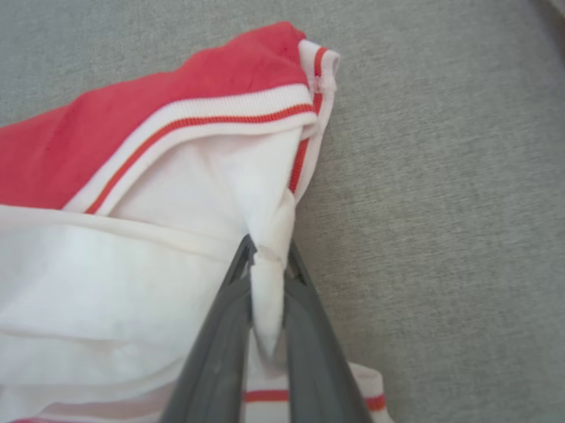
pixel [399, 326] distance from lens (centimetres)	10.4
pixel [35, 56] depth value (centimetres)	15.5
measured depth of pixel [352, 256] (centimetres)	11.1
